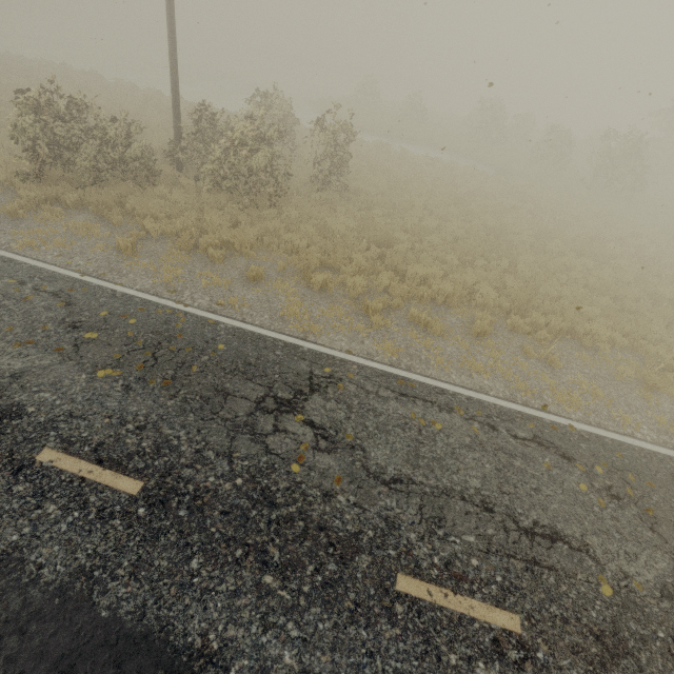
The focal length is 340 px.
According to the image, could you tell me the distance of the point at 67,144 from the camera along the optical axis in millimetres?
10430

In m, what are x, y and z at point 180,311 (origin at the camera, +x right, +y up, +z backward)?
(-3.38, 0.56, -7.28)

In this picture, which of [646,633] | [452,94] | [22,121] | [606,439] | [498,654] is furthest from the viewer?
[452,94]

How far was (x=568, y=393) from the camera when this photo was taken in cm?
744

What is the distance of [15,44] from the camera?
103 feet

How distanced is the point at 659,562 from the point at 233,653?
19.0ft

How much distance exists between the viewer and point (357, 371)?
22.1ft

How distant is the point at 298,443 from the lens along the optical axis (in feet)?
17.3

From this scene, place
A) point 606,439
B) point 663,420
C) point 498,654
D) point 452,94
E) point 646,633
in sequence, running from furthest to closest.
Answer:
point 452,94, point 663,420, point 606,439, point 646,633, point 498,654

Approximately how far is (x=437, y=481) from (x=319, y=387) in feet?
8.25

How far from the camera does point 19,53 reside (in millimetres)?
28688

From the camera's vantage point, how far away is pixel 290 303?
8.33 meters

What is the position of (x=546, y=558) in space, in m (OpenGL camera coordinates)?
(2.84, -3.01, -4.58)

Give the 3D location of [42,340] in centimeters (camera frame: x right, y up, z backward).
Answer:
(-526, -7, -602)

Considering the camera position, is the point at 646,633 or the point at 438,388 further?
the point at 438,388

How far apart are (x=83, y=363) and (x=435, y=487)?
6.15 metres

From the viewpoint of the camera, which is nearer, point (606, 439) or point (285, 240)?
point (606, 439)

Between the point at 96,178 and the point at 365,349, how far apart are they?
35.9 ft

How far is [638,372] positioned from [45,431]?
39.9 ft

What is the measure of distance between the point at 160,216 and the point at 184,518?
29.6 feet

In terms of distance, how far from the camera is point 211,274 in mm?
8594

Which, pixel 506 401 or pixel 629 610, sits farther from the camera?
pixel 506 401
